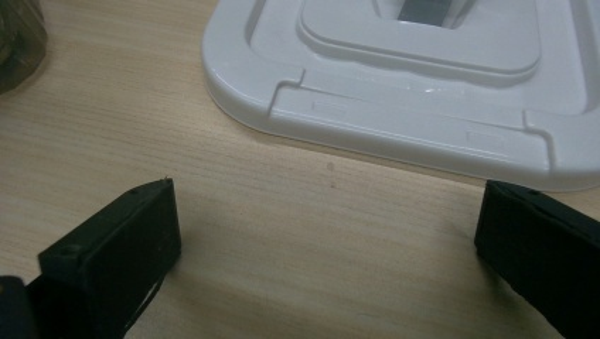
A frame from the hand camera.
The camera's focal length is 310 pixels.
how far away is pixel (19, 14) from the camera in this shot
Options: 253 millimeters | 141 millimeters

141 millimeters

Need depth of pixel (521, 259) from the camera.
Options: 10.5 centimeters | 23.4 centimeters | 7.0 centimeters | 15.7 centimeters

7.0 centimeters

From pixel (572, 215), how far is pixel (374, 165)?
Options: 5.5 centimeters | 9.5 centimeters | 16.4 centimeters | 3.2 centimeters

5.5 centimeters

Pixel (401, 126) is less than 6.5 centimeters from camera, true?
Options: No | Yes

No

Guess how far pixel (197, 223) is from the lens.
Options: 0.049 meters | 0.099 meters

0.099 meters

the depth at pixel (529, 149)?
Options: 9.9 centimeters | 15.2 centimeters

9.9 centimeters

